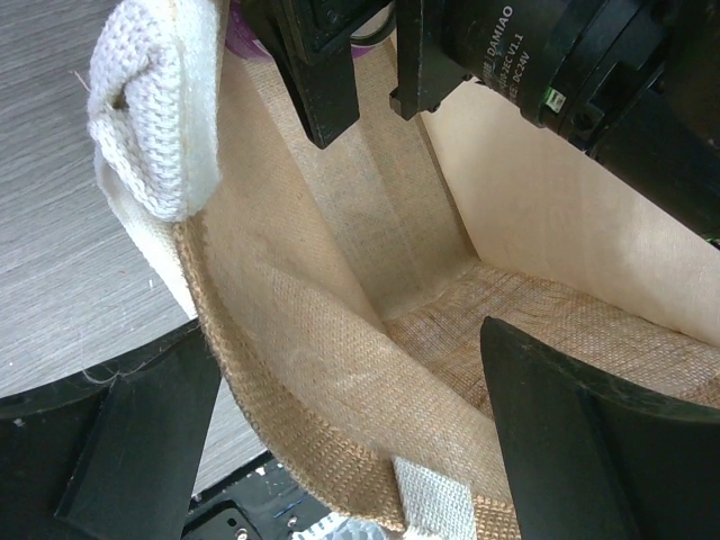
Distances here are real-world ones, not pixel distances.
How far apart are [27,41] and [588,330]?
1.176 feet

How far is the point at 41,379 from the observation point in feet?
0.958

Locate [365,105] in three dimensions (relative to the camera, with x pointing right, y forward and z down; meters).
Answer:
(0.004, 0.325, -0.123)

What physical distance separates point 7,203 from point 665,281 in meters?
0.380

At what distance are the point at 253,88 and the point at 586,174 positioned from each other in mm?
215

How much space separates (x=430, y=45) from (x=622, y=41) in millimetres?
53

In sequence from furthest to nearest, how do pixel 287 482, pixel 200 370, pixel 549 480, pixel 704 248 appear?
pixel 287 482 → pixel 704 248 → pixel 200 370 → pixel 549 480

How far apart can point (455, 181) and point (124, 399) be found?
31.6 centimetres

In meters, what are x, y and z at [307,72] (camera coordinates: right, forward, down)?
(-0.017, 0.139, -0.063)

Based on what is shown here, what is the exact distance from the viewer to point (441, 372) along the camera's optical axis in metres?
0.309

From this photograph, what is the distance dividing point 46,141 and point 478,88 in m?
0.268

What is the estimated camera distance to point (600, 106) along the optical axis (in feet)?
0.357

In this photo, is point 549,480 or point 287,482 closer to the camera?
point 549,480

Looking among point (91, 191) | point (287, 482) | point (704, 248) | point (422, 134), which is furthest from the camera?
point (287, 482)

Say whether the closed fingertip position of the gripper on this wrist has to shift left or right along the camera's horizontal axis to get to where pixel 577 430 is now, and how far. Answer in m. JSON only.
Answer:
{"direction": "right", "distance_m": 0.044}

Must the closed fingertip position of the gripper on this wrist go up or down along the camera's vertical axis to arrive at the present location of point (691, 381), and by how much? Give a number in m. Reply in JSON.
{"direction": "down", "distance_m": 0.036}

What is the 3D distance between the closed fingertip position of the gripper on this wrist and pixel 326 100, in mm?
78

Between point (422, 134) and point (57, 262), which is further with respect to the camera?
point (422, 134)

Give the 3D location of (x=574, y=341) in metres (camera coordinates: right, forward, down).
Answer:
(0.129, 0.264, 0.042)

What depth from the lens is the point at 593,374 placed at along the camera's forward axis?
0.308ft

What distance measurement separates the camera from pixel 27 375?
288mm

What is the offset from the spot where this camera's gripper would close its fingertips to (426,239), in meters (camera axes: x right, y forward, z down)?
(0.060, 0.232, -0.045)

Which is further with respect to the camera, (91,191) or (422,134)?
(422,134)

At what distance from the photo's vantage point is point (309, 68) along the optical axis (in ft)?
0.454

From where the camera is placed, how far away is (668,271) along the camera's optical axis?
0.242 metres

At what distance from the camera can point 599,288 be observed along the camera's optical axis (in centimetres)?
28.5

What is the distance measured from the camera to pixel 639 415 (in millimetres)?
67
